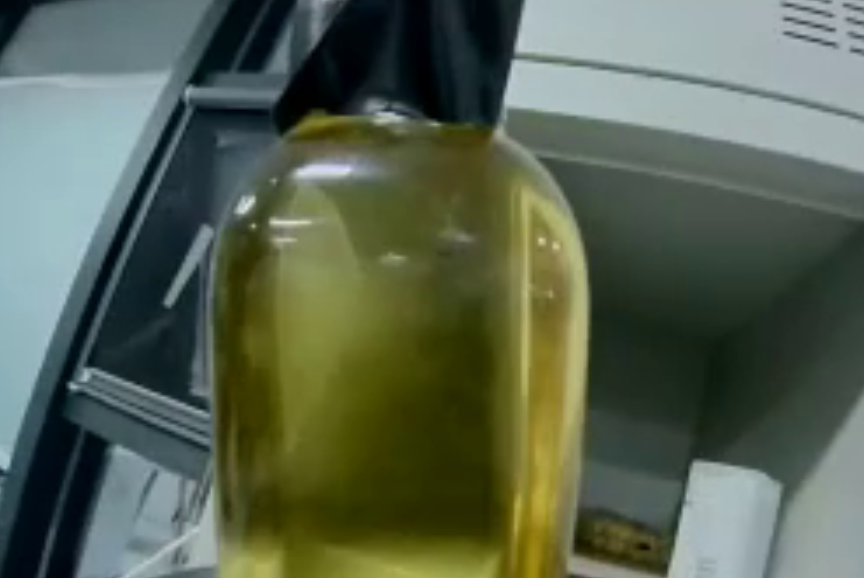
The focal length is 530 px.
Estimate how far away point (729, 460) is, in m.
0.403
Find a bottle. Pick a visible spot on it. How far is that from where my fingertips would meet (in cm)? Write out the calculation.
Where the fingertips would meet: at (360, 555), depth ≈ 10.7 cm
Bottle: at (400, 320), depth ≈ 6.3 cm
Ahead = object depth - fingertip depth = 6.3 - 10.7 = -4.4 cm
Right of the fingertips ≈ 0.8 cm
Down from the fingertips ≈ -5.1 cm
Straight-line distance = √(ahead² + right² + down²) = √((-4.4)² + 0.8² + (-5.1)²) = 6.8 cm
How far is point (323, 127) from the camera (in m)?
0.072
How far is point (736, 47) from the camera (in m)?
0.215
